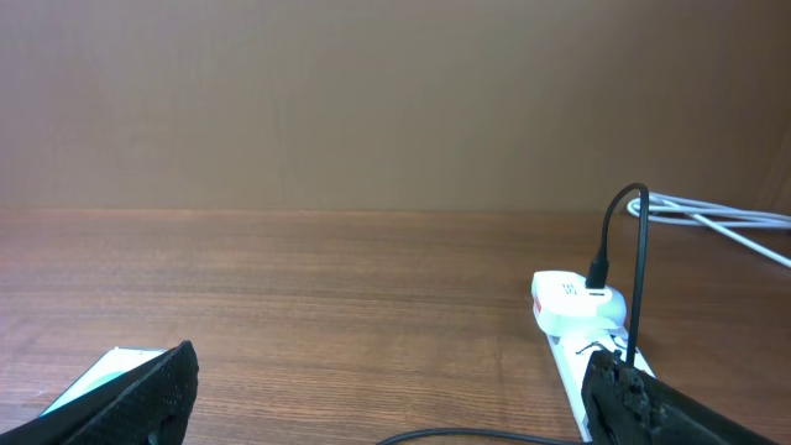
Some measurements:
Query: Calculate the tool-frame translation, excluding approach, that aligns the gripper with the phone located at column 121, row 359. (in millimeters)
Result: 241 mm left, then 186 mm down
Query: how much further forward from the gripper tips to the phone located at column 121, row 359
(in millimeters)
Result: Approximately 196 mm
